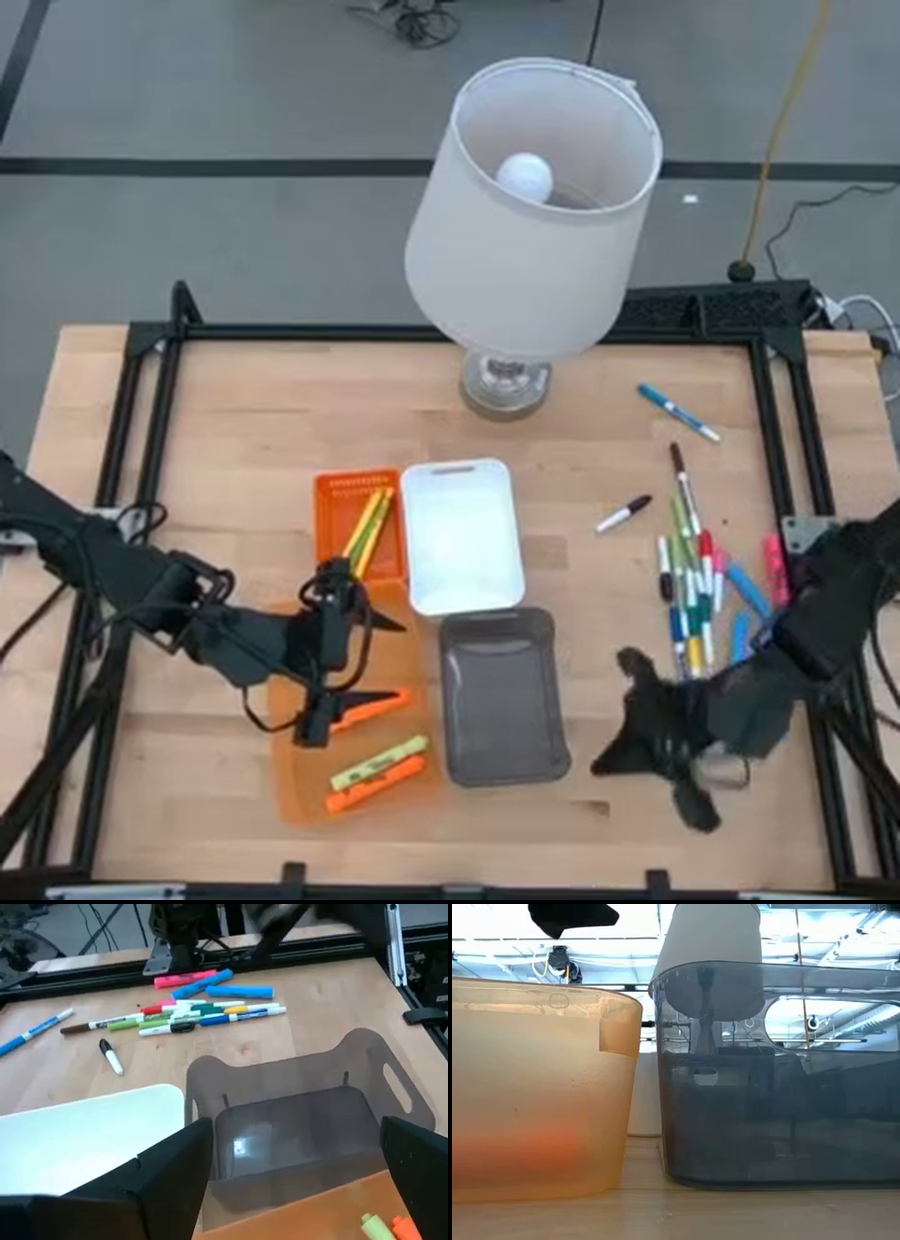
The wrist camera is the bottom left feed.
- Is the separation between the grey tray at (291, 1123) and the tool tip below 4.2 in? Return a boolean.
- False
